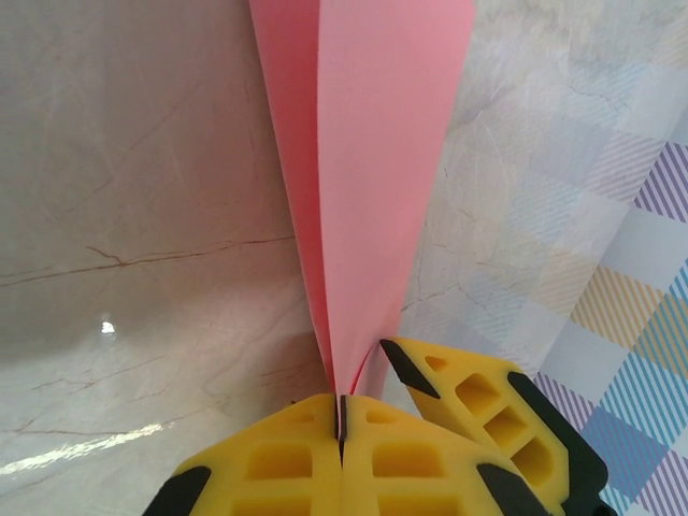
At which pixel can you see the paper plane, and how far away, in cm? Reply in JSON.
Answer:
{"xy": [371, 161], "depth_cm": 11.7}

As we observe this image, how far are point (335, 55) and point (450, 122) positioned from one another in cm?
6.4

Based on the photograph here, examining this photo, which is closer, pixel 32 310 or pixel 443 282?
pixel 32 310

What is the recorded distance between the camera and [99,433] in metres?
0.099

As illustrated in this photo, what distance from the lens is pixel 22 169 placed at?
6.6cm

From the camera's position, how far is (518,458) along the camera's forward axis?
125 mm

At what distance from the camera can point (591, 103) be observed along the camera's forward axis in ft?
0.797

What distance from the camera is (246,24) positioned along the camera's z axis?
8.1 cm

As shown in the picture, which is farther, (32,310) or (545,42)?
(545,42)

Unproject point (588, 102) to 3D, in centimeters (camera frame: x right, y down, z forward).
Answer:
(14.2, -8.9, 23.7)

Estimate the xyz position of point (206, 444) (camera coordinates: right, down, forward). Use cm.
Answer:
(-4.1, 5.7, 13.0)

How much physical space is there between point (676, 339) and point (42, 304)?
2.113 ft

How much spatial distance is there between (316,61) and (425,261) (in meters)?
0.106

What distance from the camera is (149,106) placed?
7.5 centimetres

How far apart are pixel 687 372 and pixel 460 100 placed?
0.557 m

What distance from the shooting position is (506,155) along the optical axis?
191 mm

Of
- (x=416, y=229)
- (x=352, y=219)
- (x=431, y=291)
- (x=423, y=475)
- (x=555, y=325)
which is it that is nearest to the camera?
(x=423, y=475)

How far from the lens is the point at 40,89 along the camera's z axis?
63mm
